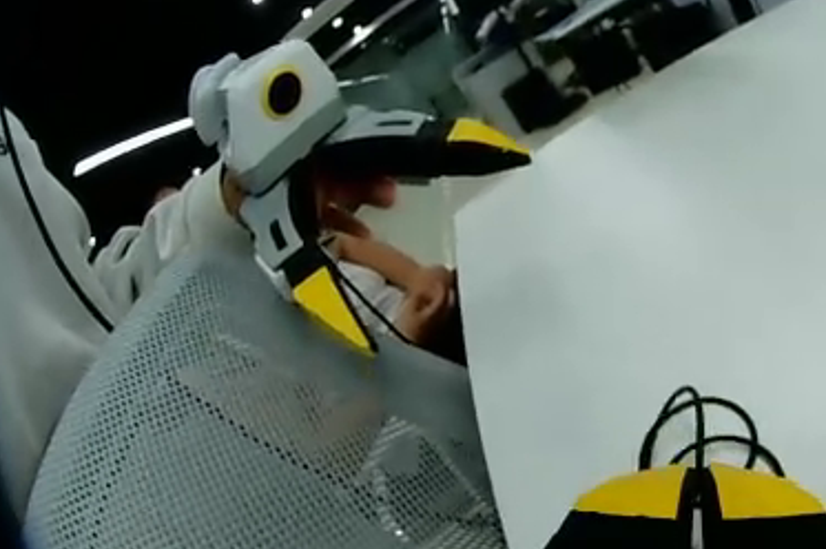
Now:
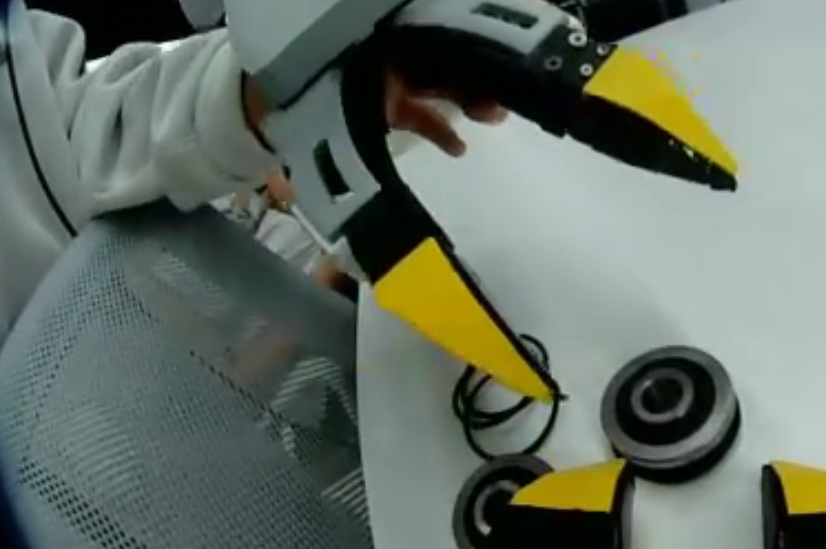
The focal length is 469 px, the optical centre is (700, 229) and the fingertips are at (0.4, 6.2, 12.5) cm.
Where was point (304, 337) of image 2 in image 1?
[386, 402]
